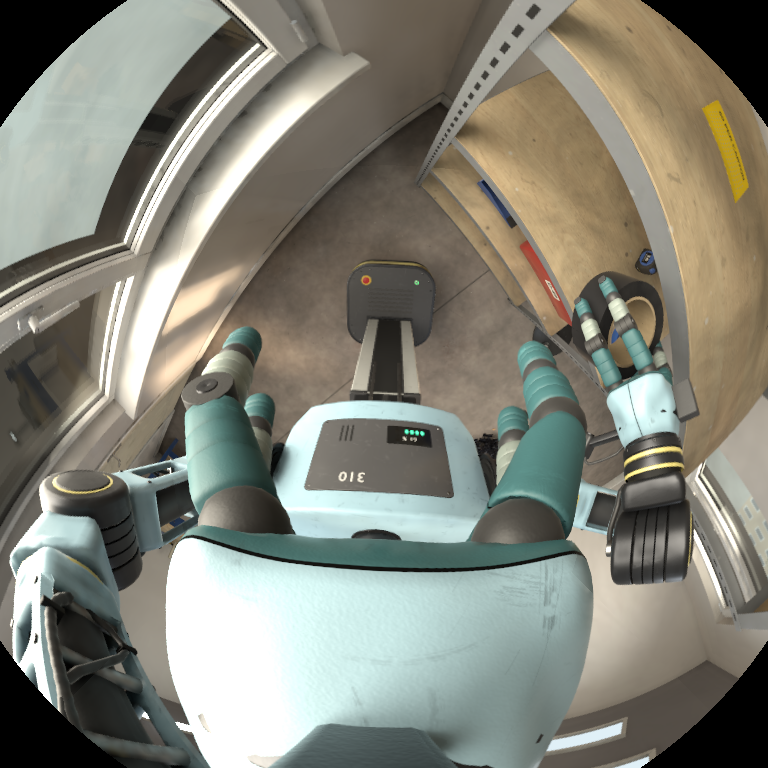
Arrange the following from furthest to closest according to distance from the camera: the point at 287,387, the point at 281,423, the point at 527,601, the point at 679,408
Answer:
the point at 281,423
the point at 287,387
the point at 679,408
the point at 527,601

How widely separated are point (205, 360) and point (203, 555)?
225.6cm

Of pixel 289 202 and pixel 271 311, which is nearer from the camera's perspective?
pixel 289 202

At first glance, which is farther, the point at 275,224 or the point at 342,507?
the point at 275,224

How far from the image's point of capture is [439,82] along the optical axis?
2.236 ft

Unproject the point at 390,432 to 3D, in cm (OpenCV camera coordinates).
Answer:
(1.0, 7.3, 41.6)

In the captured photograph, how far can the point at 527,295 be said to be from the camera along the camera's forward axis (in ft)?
3.266

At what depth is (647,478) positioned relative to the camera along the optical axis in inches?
5.32

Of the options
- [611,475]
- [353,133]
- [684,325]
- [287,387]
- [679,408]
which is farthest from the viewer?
[611,475]

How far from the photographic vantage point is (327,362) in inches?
71.18

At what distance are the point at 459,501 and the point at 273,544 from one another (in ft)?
1.118

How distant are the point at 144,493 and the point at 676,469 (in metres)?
0.453

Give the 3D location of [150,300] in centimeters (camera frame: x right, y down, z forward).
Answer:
(-74.0, -26.4, 63.5)

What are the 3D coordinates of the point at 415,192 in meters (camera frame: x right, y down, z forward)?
(0.166, -1.008, 1.220)

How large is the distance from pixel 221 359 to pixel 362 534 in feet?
1.032

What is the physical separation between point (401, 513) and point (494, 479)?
14.1 centimetres

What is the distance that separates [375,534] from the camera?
31.8cm

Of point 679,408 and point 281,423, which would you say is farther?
point 281,423

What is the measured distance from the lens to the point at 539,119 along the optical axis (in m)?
0.349

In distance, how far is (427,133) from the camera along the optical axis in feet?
3.358

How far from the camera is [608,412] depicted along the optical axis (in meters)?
1.958

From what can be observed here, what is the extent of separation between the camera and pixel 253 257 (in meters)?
1.236

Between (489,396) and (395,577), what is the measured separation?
2027 millimetres
